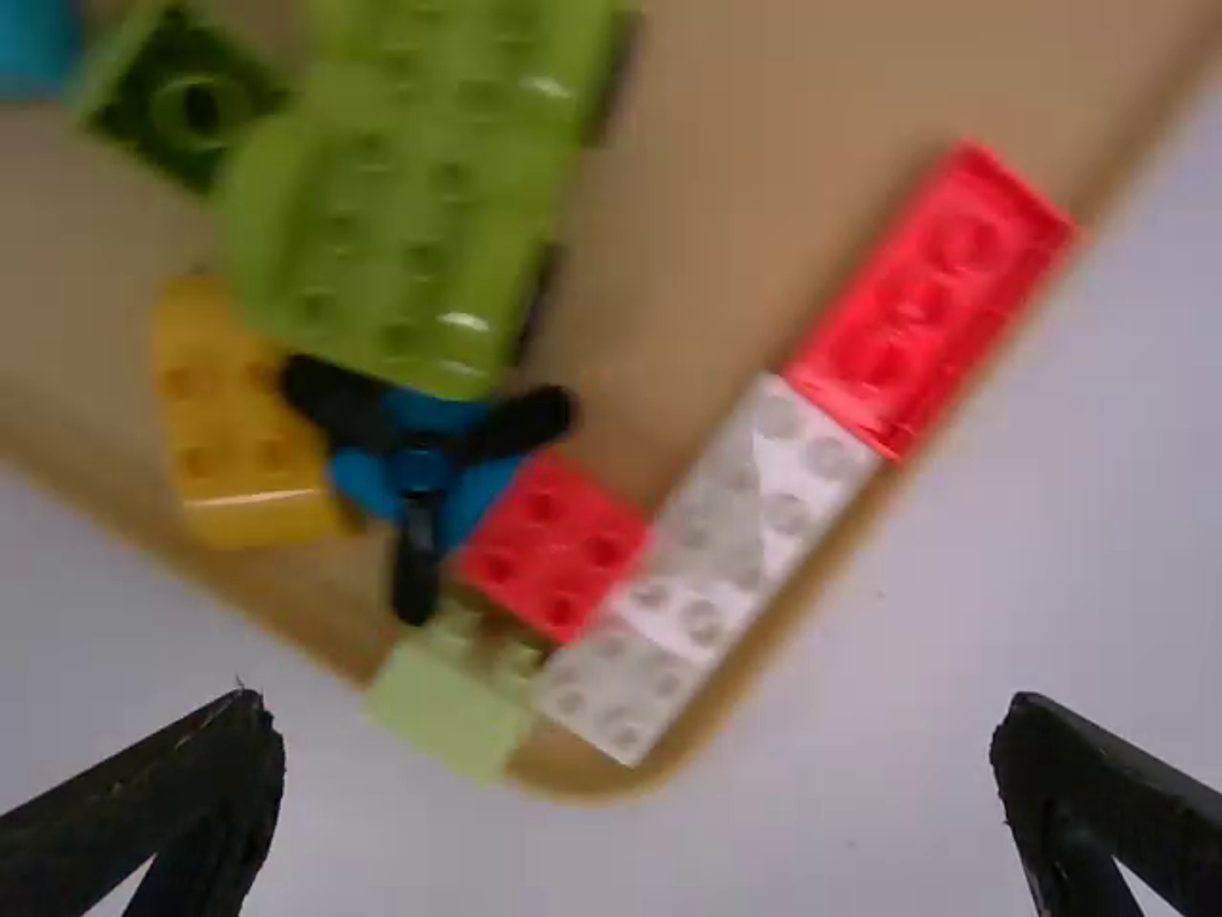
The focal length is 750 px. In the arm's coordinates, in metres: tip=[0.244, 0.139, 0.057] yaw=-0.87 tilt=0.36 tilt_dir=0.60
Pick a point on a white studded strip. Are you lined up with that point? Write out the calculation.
White studded strip: at (697, 553)
Going straight down, the gripper lands at: (619, 593)
Offset right in the image: about 0.018 m
Offset up in the image: about 0.007 m
Image right, in the arm's axes = (cos(yaw), sin(yaw)) = (cos(-0.87), sin(-0.87)) = (0.645, -0.764)
Image up, in the arm's axes = (-sin(yaw), cos(yaw)) = (0.764, 0.645)
Move = offset right * image right + offset up * image up = 0.018 * (0.645, -0.764) + 0.007 * (0.764, 0.645) = (0.017, -0.009) m
New position = tip + move = (0.244, 0.139) + (0.017, -0.009) = (0.261, 0.130) m
Length of the move = sqrt(0.017^2 + (-0.009)^2) = 0.019 m
Lined up (within 0.02 m)? 0.019 < 0.02, so yes
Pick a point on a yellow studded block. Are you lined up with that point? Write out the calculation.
Yellow studded block: at (237, 430)
Going straight down, the gripper lands at: (619, 593)
Offset right in the image: about -0.078 m
Offset up in the image: about 0.037 m
Image right, in the arm's axes = (cos(yaw), sin(yaw)) = (cos(-0.87), sin(-0.87)) = (0.645, -0.764)
Image up, in the arm's axes = (-sin(yaw), cos(yaw)) = (0.764, 0.645)
Move = offset right * image right + offset up * image up = -0.078 * (0.645, -0.764) + 0.037 * (0.764, 0.645) = (-0.022, 0.083) m
New position = tip + move = (0.244, 0.139) + (-0.022, 0.083) = (0.222, 0.222) m
Length of the move = sqrt((-0.022)^2 + 0.083^2) = 0.086 m
Lined up (within 0.02 m)? 0.086 >= 0.02, so no
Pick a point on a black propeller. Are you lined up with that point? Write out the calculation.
Black propeller: at (421, 470)
Going straight down, the gripper lands at: (619, 593)
Offset right in the image: about -0.039 m
Offset up in the image: about 0.028 m
Image right, in the arm's axes = (cos(yaw), sin(yaw)) = (cos(-0.87), sin(-0.87)) = (0.645, -0.764)
Image up, in the arm's axes = (-sin(yaw), cos(yaw)) = (0.764, 0.645)
Move = offset right * image right + offset up * image up = -0.039 * (0.645, -0.764) + 0.028 * (0.764, 0.645) = (-0.004, 0.048) m
New position = tip + move = (0.244, 0.139) + (-0.004, 0.048) = (0.240, 0.187) m
Length of the move = sqrt((-0.004)^2 + 0.048^2) = 0.048 m
Lined up (within 0.02 m)? 0.048 >= 0.02, so no
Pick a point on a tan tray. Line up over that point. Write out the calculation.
Tan tray: at (1125, 117)
Going straight down, the gripper lands at: (619, 593)
Offset right in the image: about 0.119 m
Offset up in the image: about 0.105 m
Image right, in the arm's axes = (cos(yaw), sin(yaw)) = (cos(-0.87), sin(-0.87)) = (0.645, -0.764)
Image up, in the arm's axes = (-sin(yaw), cos(yaw)) = (0.764, 0.645)
Move = offset right * image right + offset up * image up = 0.119 * (0.645, -0.764) + 0.105 * (0.764, 0.645) = (0.157, -0.023) m
New position = tip + move = (0.244, 0.139) + (0.157, -0.023) = (0.401, 0.116) m
Length of the move = sqrt(0.157^2 + (-0.023)^2) = 0.159 m
Already lined up (within 0.02 m)? 0.159 >= 0.02, so no
